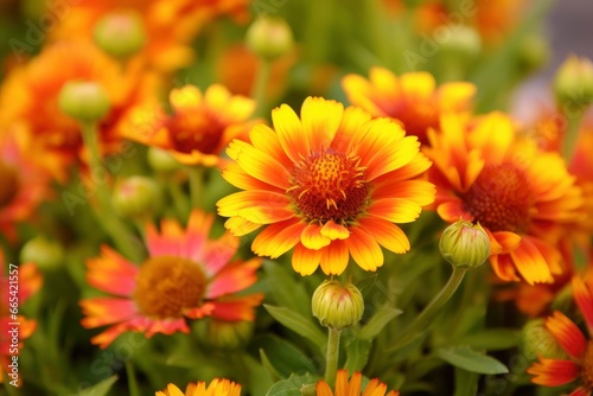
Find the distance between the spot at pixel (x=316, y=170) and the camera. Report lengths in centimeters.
36.1 centimeters

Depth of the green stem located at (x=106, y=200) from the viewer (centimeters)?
43.4 centimeters

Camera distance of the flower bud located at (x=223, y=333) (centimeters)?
38.3 centimeters

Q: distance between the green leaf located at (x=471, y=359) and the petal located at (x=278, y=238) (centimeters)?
7.5 centimeters

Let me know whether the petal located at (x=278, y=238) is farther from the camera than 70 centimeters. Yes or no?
No

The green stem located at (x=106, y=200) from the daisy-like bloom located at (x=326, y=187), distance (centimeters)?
11.0 centimeters

